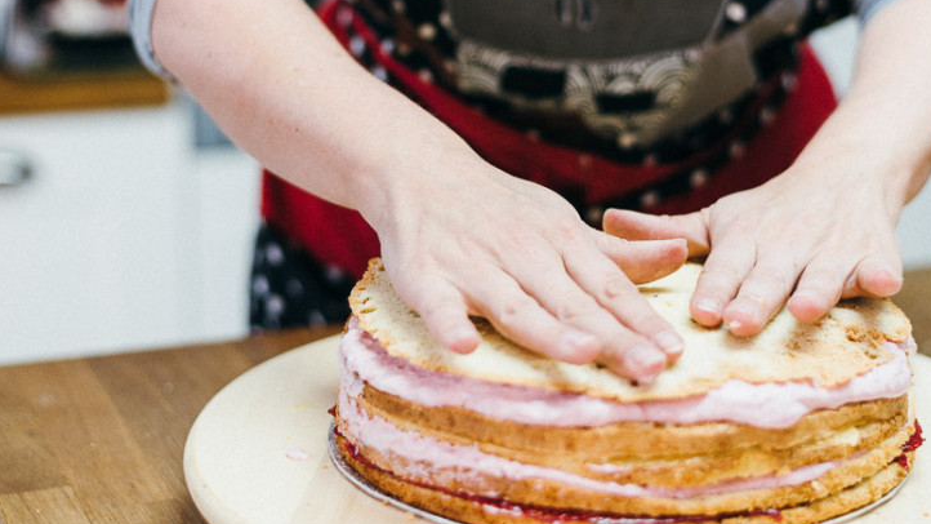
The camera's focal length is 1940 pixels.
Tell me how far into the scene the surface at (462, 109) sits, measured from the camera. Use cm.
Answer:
126.4
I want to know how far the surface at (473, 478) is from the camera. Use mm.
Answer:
869
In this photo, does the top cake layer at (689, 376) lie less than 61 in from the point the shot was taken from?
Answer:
Yes
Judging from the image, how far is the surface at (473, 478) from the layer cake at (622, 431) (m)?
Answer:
0.073
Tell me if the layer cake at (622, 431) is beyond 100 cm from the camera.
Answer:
No
